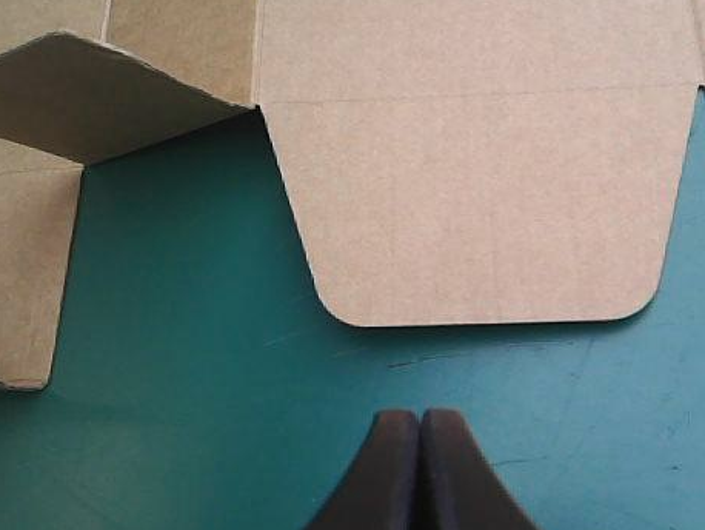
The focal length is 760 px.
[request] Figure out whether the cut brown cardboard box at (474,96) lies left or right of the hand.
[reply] Right
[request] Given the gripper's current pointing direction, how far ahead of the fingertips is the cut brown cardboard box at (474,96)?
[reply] ~22.8 cm
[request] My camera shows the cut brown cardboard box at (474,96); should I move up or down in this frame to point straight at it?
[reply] Up
